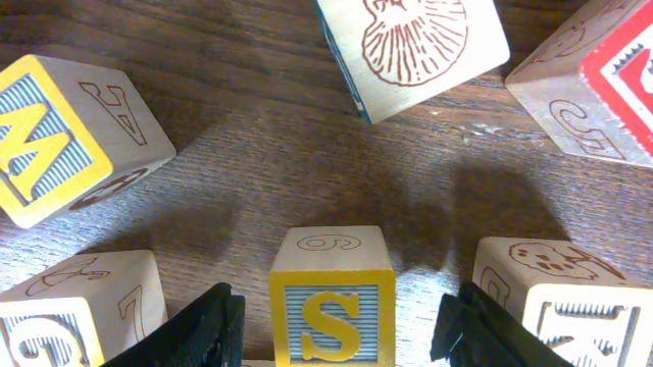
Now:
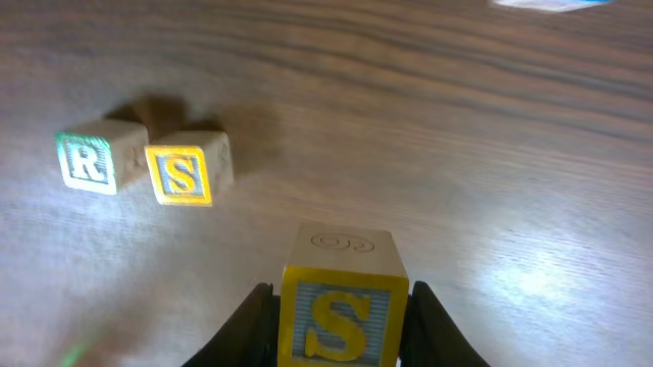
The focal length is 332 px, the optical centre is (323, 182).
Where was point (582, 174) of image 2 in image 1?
out of view
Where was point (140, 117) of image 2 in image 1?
out of view
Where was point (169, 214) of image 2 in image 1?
out of view
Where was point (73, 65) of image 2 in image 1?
out of view
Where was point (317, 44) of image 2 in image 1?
out of view
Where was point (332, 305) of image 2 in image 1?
on the gripper
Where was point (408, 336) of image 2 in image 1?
on the gripper
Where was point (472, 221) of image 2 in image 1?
out of view
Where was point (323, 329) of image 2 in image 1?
on the gripper
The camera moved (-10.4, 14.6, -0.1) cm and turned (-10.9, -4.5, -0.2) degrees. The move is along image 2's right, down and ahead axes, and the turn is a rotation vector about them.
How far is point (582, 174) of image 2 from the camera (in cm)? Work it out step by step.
In image 1: out of view, so can't triangulate
Depth ≈ 16.9 cm
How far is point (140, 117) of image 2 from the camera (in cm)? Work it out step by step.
In image 1: out of view, so can't triangulate
Depth ≈ 18.8 cm
